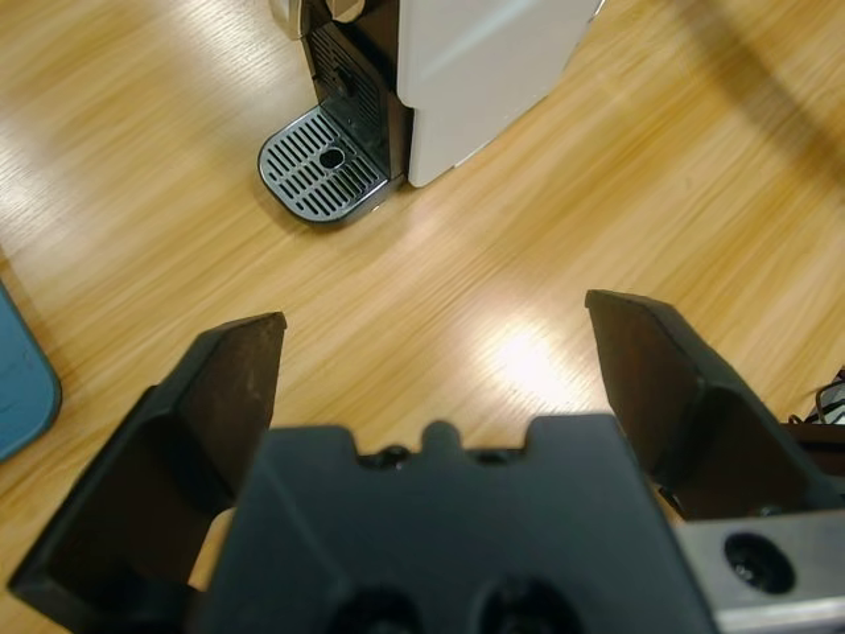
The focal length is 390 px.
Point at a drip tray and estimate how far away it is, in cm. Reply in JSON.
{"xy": [312, 165], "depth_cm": 29.9}
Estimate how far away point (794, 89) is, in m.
0.412
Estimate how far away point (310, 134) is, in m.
0.302
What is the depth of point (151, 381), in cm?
28.3
